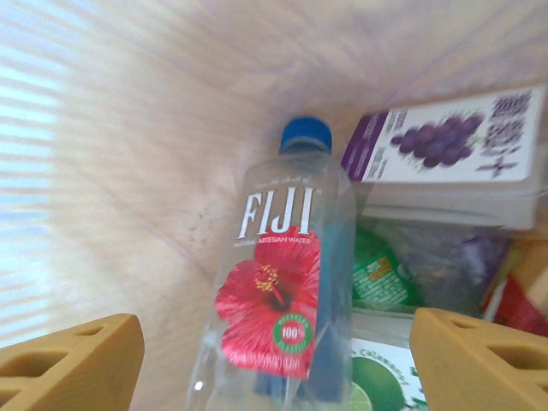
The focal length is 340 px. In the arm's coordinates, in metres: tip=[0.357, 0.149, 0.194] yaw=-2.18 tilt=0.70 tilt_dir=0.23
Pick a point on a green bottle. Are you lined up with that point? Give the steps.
Green bottle: at (383, 286)
Where the gripper would land if lowered vertically: (312, 302)
Error right in the image ≈ 0.000 m
Error up in the image ≈ -0.016 m (measured parallel to the ground, though from here the point appears above the landing spot)
Image right, in the arm's axes = (cos(yaw), sin(yaw)) = (cos(-2.18), sin(-2.18)) = (-0.572, -0.820)
Image up, in the arm's axes = (-sin(yaw), cos(yaw)) = (0.820, -0.572)
Move = error right × image right + error up × image up = 0.000 × (-0.572, -0.820) + (-0.016) × (0.820, -0.572) = (-0.013, 0.009) m
Target = tip + move = (0.357, 0.149) + (-0.013, 0.009) = (0.344, 0.158) m
Length of the move = √((-0.013)² + 0.009²) = 0.016 m
Lined up (within 0.02 m)? 0.016 < 0.02, so yes
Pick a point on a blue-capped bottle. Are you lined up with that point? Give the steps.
Blue-capped bottle: at (275, 353)
Where the gripper would land if lowered vertically: (312, 302)
Error right in the image ≈ -0.008 m
Error up in the image ≈ -0.015 m
Image right, in the arm's axes = (cos(yaw), sin(yaw)) = (cos(-2.18), sin(-2.18)) = (-0.572, -0.820)
Image up, in the arm's axes = (-sin(yaw), cos(yaw)) = (0.820, -0.572)
Move = error right × image right + error up × image up = -0.008 × (-0.572, -0.820) + (-0.015) × (0.820, -0.572) = (-0.008, 0.015) m
Target = tip + move = (0.357, 0.149) + (-0.008, 0.015) = (0.349, 0.164) m
Length of the move = √((-0.008)² + 0.015²) = 0.017 m
Lined up (within 0.02 m)? 0.017 < 0.02, so yes
